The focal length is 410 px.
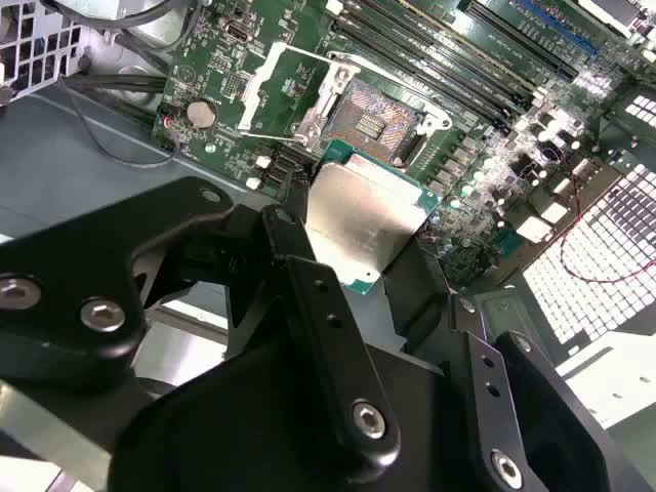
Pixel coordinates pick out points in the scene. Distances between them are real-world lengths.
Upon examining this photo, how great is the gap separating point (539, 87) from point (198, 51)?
22.7 centimetres

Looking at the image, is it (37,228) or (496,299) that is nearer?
(37,228)

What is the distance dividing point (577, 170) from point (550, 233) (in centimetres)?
5.0

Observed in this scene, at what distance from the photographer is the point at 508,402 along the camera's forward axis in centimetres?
8.4

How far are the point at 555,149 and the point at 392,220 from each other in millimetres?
220

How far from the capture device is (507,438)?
7.4 cm

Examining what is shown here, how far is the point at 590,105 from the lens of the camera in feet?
0.94

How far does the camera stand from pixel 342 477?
0.195ft

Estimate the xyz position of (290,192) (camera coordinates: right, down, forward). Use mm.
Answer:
(-12, -17, 136)

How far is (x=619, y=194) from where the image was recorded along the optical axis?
10.90 inches

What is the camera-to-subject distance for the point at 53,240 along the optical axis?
7.1 cm

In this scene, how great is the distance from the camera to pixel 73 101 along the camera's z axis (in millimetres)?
279

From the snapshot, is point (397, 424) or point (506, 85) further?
point (506, 85)

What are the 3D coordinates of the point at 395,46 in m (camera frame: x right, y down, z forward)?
(0.045, -0.130, 0.265)

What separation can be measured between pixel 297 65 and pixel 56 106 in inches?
6.98

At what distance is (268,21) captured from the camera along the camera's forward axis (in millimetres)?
262

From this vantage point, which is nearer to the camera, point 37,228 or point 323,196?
point 323,196
